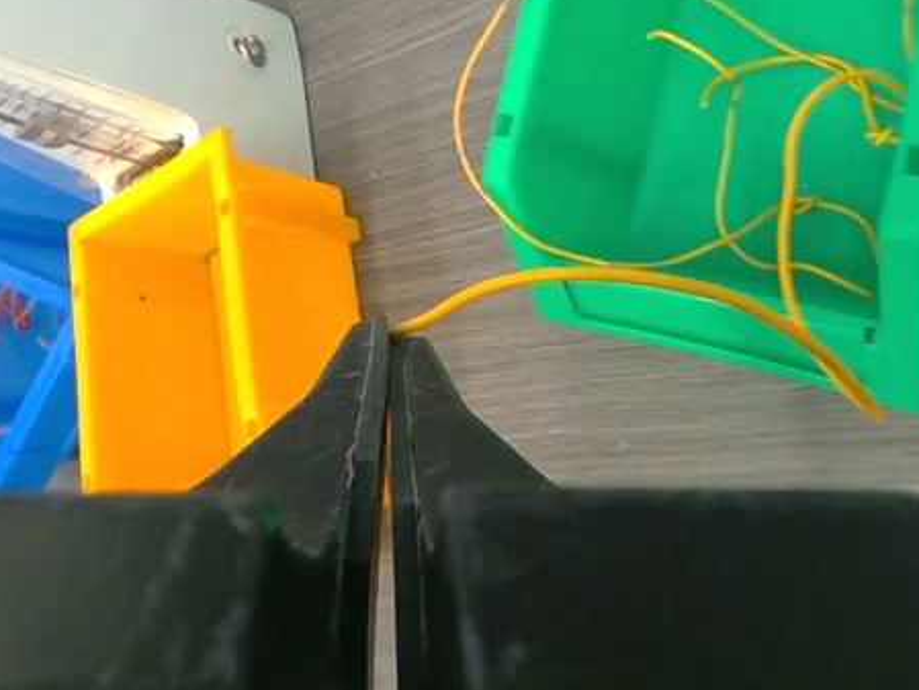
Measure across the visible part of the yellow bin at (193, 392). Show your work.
True size ≈ 13.3 cm
Edge pixels: (75, 316), (357, 302)
Apparent size = sqrt((357 - 75)^2 + (316 - 302)^2) = 282 px
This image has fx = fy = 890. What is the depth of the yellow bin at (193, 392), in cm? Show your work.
Depth = focal length * true size / apparent size = 890 * 13.3 / 282 = 42.0 cm
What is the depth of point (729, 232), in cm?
29.1
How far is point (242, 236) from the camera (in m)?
0.344
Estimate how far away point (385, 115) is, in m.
0.407
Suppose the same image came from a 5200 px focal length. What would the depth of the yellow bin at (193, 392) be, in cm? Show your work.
Depth = focal length * true size / apparent size = 5200 * 13.3 / 282 = 245.2 cm
